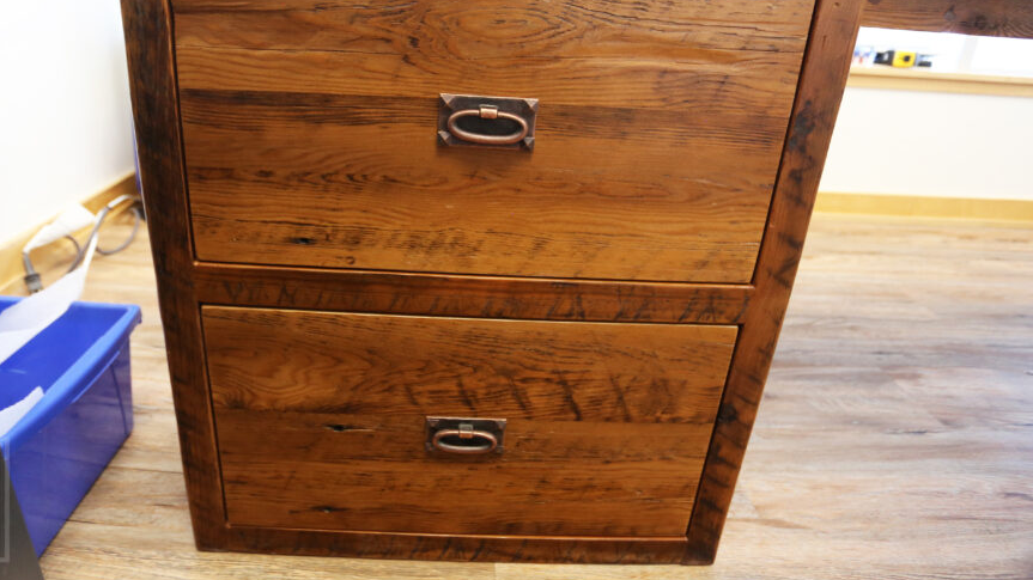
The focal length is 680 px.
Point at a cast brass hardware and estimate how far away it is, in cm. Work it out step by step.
Position in the image: (465, 435)
Opposite edges: (425, 435), (504, 437)
Size in the image = √((504 - 425)² + (437 - 435)²) = 79 px
True size ≈ 7.0 cm
Distance = focal length · true size / size in the image = 680 · 7.0 / 79 = 60.3 cm
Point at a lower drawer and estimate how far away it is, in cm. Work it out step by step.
Position in the image: (415, 370)
Opposite edges: (217, 416), (710, 428)
Size in the image = √((710 - 217)² + (428 - 416)²) = 493 px
True size ≈ 43.7 cm
Distance = focal length · true size / size in the image = 680 · 43.7 / 493 = 60.3 cm
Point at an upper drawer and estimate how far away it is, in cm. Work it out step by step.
Position in the image: (479, 26)
Opposite edges: (181, 90), (788, 115)
Size in the image = √((788 - 181)² + (115 - 90)²) = 608 px
True size ≈ 46.2 cm
Distance = focal length · true size / size in the image = 680 · 46.2 / 608 = 51.7 cm
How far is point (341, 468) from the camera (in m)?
0.627
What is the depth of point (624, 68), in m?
0.514
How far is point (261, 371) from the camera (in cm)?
58.9
